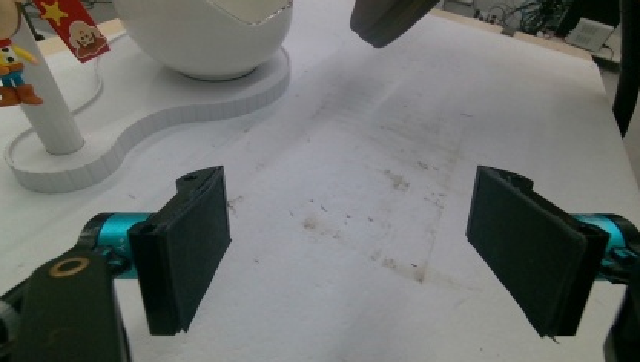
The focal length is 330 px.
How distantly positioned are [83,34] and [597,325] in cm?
30.4

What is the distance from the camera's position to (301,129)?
27.5 centimetres

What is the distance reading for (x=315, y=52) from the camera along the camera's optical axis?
388 mm

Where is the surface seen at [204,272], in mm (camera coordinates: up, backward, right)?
(-24, -88, -31)

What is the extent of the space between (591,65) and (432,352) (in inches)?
22.09

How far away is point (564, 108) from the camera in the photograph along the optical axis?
1.209ft

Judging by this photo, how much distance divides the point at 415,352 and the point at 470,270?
6.3cm

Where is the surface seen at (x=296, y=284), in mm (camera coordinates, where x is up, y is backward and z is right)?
(-52, -168, -12)

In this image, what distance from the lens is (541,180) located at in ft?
0.871

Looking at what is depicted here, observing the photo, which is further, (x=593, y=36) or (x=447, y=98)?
(x=593, y=36)

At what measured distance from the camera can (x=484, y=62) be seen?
1.426 feet

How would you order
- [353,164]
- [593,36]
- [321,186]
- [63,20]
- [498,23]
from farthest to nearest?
1. [498,23]
2. [593,36]
3. [353,164]
4. [321,186]
5. [63,20]

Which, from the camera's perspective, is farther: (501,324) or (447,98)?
(447,98)

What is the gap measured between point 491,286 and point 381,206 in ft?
0.254

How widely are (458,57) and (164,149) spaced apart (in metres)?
0.379

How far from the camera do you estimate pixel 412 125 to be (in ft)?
0.992

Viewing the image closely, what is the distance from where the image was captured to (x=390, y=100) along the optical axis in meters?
0.331

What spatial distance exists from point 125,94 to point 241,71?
91 millimetres

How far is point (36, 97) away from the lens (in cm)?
14.3

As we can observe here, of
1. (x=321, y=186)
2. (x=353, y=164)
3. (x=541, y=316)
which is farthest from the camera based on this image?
(x=353, y=164)

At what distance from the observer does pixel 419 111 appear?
1.057 ft

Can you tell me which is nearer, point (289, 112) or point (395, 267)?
point (395, 267)

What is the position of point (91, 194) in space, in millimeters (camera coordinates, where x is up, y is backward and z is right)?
(-8, -194, -135)
